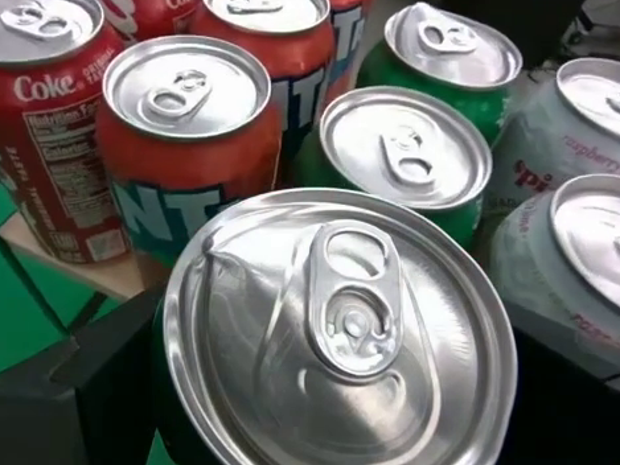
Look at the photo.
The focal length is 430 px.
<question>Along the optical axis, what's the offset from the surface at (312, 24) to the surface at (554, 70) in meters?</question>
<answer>Around 2.234 m deeper.</answer>
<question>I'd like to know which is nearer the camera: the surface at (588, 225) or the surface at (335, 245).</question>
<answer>It's the surface at (335, 245).</answer>
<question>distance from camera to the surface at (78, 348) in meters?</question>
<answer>I'd say 0.066 m.</answer>
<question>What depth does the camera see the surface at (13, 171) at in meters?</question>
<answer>It's about 0.161 m away.</answer>
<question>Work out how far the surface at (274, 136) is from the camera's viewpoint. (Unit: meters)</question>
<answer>Roughly 0.147 m.</answer>
